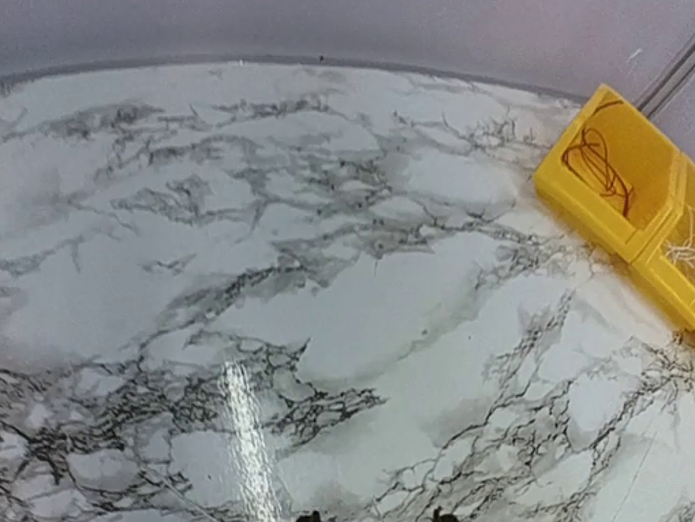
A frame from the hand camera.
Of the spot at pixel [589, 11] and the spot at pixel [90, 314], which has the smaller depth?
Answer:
Between the spot at pixel [589, 11] and the spot at pixel [90, 314], the one more in the foreground is the spot at pixel [90, 314].
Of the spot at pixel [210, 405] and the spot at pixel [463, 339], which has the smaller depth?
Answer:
Between the spot at pixel [210, 405] and the spot at pixel [463, 339], the one more in the foreground is the spot at pixel [210, 405].
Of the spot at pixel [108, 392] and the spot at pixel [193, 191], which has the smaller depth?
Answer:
Between the spot at pixel [108, 392] and the spot at pixel [193, 191], the one more in the foreground is the spot at pixel [108, 392].
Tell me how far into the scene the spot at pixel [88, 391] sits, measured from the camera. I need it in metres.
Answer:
From the viewpoint of this photo, the spot at pixel [88, 391] is 0.221 metres away.
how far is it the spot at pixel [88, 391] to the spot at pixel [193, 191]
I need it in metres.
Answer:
The spot at pixel [88, 391] and the spot at pixel [193, 191] are 0.151 metres apart.
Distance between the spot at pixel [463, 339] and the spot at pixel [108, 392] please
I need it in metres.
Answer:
The estimated distance from the spot at pixel [108, 392] to the spot at pixel [463, 339] is 0.225 metres.
